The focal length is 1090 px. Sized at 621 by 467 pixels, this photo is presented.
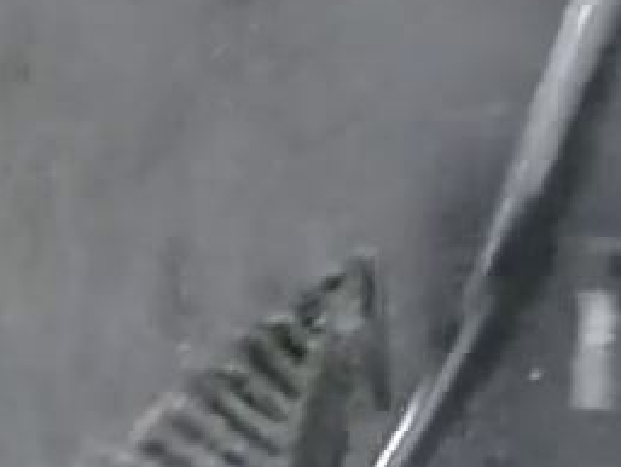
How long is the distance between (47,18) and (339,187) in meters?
0.040

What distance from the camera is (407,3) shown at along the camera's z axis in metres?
0.125

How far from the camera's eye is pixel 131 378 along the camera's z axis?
0.464ft

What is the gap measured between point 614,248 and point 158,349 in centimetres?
5.7

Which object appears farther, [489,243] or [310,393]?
[489,243]

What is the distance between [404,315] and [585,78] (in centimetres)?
3.6

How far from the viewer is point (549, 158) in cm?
12.5

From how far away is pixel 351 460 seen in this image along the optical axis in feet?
0.453

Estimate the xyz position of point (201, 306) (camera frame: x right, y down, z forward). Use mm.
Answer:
(-13, 9, 138)

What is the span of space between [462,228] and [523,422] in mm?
25

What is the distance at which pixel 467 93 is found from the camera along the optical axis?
12.6 centimetres

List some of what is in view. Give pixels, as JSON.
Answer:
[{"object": "thin black cable", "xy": [542, 124]}]

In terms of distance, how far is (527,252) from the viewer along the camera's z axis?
5.04 inches

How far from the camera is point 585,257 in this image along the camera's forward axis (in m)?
0.127

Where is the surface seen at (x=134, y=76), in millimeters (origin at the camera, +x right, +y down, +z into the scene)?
(-21, -19, 134)

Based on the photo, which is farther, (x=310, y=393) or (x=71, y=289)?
(x=71, y=289)

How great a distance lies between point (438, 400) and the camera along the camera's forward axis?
0.134 metres

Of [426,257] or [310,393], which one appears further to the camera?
[426,257]
